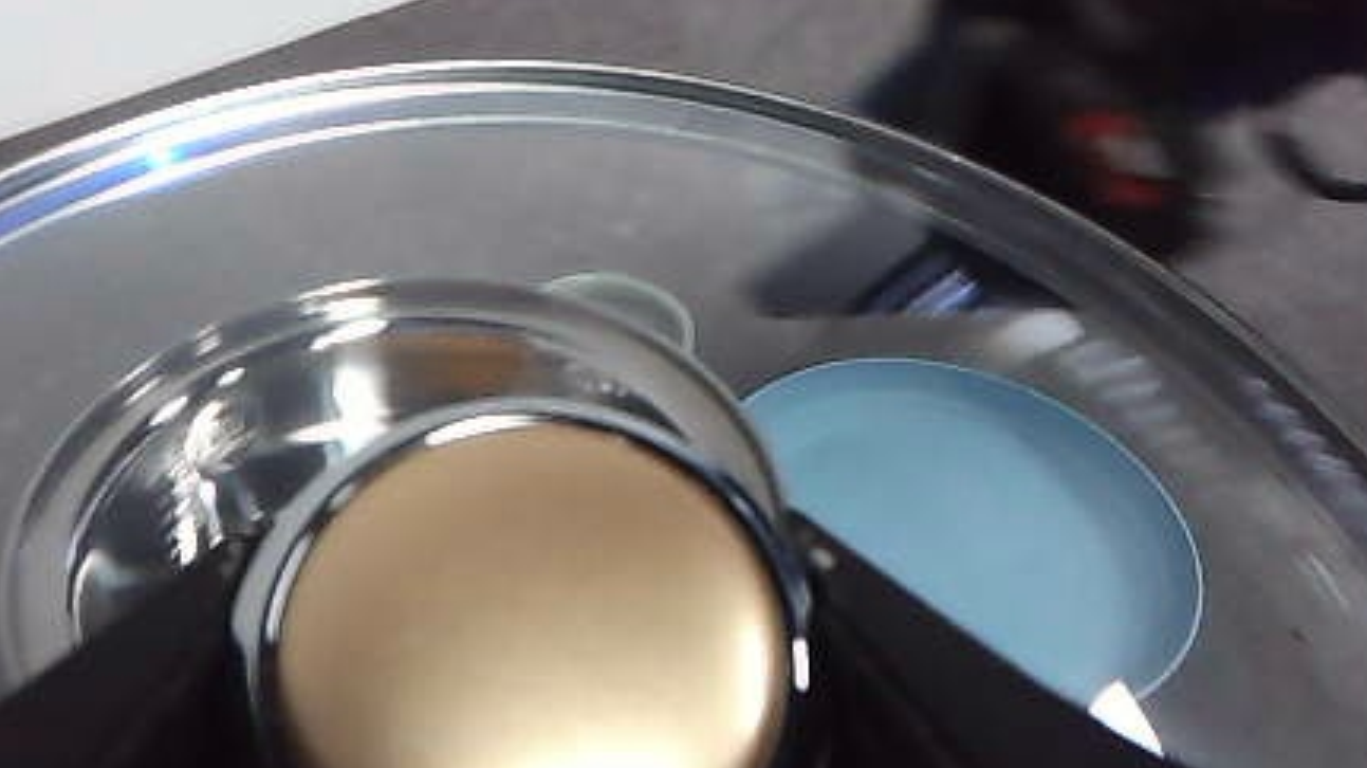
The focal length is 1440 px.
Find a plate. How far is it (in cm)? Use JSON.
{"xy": [978, 525], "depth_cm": 61.1}
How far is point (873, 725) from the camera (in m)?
0.099
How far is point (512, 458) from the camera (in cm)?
10.7
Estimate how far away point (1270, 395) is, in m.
0.212
